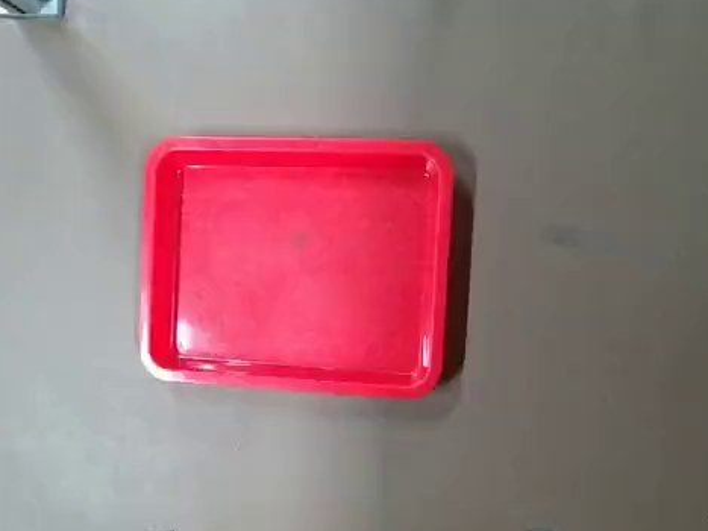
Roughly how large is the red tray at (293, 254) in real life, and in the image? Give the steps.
True span: about 33.1 cm
Opposite edges: (141, 252), (445, 272)
Span in the image = sqrt((445 - 141)^2 + (272 - 252)^2) = 305 px
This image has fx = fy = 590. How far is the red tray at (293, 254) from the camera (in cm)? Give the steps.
Depth = focal length * true span / span in the image = 590 * 33.1 / 305 = 64.0 cm
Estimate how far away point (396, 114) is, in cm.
62.8
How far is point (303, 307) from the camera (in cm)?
64.8
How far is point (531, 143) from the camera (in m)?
0.61
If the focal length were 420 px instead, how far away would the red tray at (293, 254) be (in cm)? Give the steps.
Depth = focal length * true span / span in the image = 420 * 33.1 / 305 = 45.6 cm
